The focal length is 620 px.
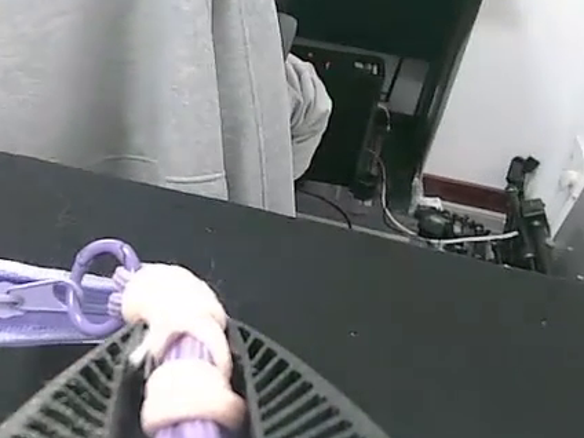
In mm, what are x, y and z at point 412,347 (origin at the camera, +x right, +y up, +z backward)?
(70, -76, -375)

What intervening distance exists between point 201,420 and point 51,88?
0.600 metres

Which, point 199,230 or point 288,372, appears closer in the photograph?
point 288,372

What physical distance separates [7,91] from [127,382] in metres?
0.613

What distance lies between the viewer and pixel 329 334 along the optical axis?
0.372 meters

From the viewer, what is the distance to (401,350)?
37.1cm

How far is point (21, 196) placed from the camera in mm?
422

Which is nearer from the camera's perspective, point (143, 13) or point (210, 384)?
point (210, 384)

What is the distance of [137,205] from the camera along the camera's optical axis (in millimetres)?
434

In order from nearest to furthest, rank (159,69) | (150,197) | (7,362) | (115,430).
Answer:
(115,430), (7,362), (150,197), (159,69)

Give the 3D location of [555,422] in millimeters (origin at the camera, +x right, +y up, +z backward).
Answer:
(140, -109, -350)

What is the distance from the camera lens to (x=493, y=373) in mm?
369

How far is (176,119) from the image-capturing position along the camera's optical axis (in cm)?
64.3

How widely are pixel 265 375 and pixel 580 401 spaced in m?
0.314

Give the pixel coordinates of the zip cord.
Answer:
[170,305]

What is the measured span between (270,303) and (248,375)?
0.913ft

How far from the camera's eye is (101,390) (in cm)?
9.8

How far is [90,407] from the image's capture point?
0.094 m
